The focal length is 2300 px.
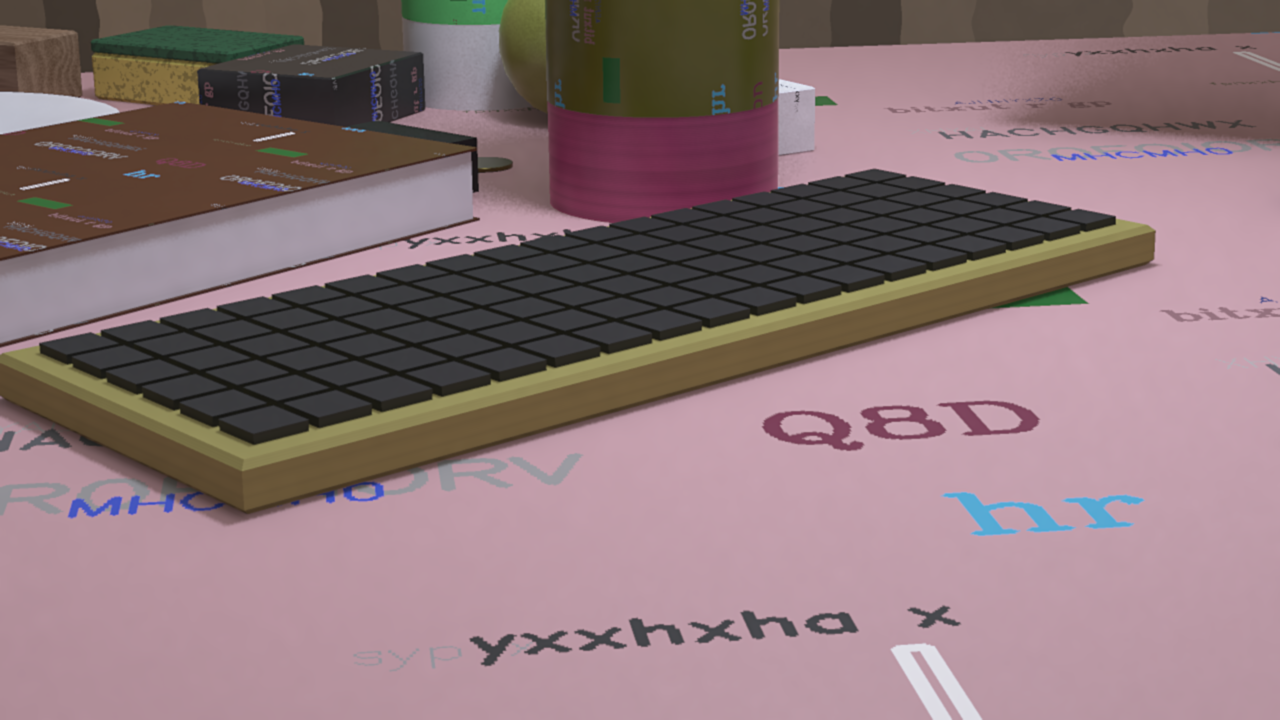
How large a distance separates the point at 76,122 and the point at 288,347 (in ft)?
1.033

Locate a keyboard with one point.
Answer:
(549, 330)

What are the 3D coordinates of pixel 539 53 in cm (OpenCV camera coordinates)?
(-4.4, -13.5, 100.9)

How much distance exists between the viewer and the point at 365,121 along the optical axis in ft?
3.372

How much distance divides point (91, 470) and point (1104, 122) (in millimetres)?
576

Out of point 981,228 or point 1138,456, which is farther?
point 981,228

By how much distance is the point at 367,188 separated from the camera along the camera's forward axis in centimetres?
80.8

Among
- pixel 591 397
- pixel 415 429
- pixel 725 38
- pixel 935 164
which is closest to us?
pixel 415 429

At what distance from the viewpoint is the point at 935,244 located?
739 millimetres

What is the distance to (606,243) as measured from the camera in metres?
0.744

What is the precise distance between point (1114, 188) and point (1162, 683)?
46.6 centimetres

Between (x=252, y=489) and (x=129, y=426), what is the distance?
0.178ft

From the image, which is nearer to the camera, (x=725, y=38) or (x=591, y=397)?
(x=591, y=397)

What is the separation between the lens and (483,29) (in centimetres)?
106.4

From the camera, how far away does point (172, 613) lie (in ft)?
1.625

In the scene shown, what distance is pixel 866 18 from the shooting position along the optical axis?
3.330 m

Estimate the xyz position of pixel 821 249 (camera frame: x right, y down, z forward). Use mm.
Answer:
(58, -35, 736)

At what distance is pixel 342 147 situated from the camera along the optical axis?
850 mm
